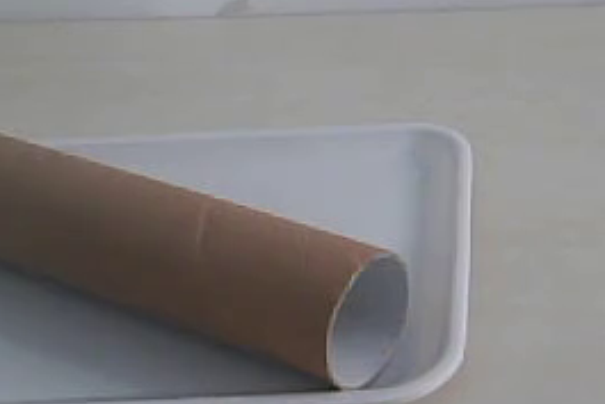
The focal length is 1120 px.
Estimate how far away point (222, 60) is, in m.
0.66
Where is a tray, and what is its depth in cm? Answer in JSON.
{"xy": [434, 172], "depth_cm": 51.6}
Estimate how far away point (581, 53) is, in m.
0.62
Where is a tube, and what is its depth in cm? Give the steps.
Position in the image: (128, 245)
Endpoints: (111, 304), (157, 178)
Apparent size = √((157 - 111)² + (304 - 178)²) = 134 px
True size ≈ 5.1 cm
Distance = focal length · true size / apparent size = 1120 · 5.1 / 134 = 42.6 cm
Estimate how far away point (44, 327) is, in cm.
44.8
